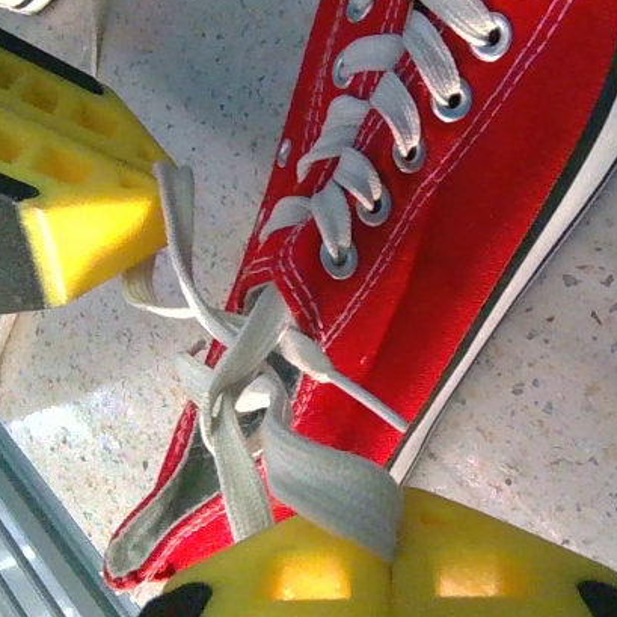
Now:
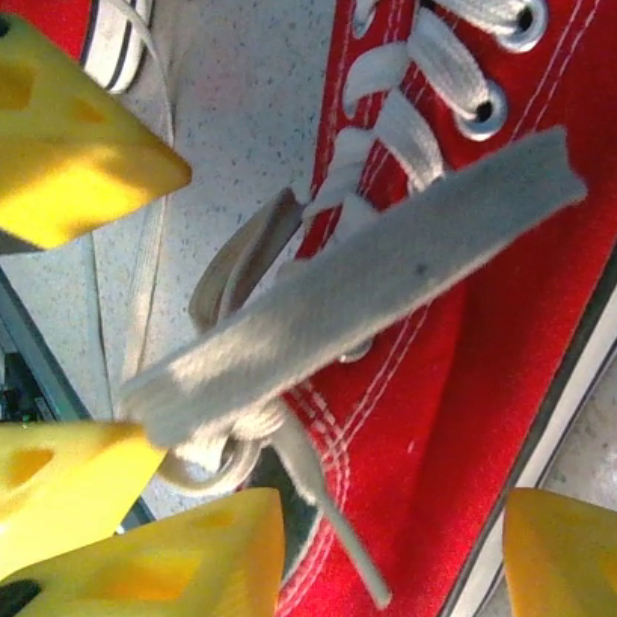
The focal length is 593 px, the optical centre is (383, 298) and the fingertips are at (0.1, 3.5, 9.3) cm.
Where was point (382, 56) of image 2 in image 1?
[379, 42]
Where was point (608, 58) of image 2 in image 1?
[550, 78]
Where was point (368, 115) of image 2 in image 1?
[363, 88]
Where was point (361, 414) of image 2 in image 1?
[340, 324]
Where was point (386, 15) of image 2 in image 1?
[384, 10]
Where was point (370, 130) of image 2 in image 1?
[365, 100]
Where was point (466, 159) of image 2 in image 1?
[436, 135]
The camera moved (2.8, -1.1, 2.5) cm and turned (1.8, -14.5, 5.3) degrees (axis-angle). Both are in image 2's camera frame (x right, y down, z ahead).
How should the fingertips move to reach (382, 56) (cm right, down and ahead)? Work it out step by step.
Same point in image 1: (379, 42)
Lens distortion: small
With the camera's turn undone = (379, 42) rotated by (-1.8, 14.5, -5.3) degrees = (507, 52)
Parallax in x = 507 − 382 = 125 px
Pixels from centre = 507 − 383 = 124 px
Depth = (focal length × move right − pixels from centre × move ahead) ÷ parallax = (593 × 2.8 − 124 × 2.5) ÷ 125 = (1660.4 − 310) ÷ 125 = 1350.4 ÷ 125 = 10.8 cm
Right of the camera = (x − centre x) × depth ÷ focal length = (382 − 383) × 10.8 ÷ 593 = 0.0 cm
Down from the camera = (y − centre y) × depth ÷ focal length = (56 − 298) × 10.8 ÷ 593 = -4.4 cm
From the fingertips = (right, down, depth) − fingertips = (0.0, -4.4, 10.8) − (0.1, 3.5, 9.3) = (-0.1, -7.9, 1.5) cm
If I closed now, would that point be between the fingertips? no
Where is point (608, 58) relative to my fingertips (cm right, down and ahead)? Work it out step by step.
Same point in image 1: (550, 78)
Lens distortion: small
With the camera's turn undone = (550, 78) rotated by (-1.8, 14.5, -5.3) degrees = (701, 53)
Parallax in x = 701 − 608 = 93 px
Pixels from centre = 701 − 383 = 318 px
Depth = (focal length × move right − pixels from centre × move ahead) ÷ parallax = (593 × 2.8 − 318 × 2.5) ÷ 93 = (1660.4 − 795) ÷ 93 = 865.4 ÷ 93 = 9.3 cm
Right of the camera = (x − centre x) × depth ÷ focal length = (608 − 383) × 9.3 ÷ 593 = 3.5 cm
Down from the camera = (y − centre y) × depth ÷ focal length = (58 − 298) × 9.3 ÷ 593 = -3.8 cm
From the fingertips = (right, down, depth) − fingertips = (3.5, -3.8, 9.3) − (0.1, 3.5, 9.3) = (3.4, -7.3, 0.0) cm
If I closed now, would that point be between the fingertips? no
